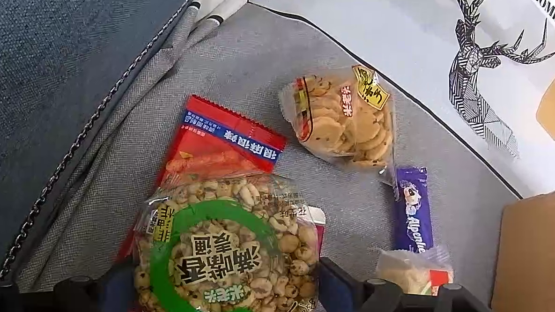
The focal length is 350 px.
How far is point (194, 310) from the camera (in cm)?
12.5
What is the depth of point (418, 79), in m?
0.285
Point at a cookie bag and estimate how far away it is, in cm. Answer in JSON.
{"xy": [225, 254], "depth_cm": 13.0}
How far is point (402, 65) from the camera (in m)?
0.284
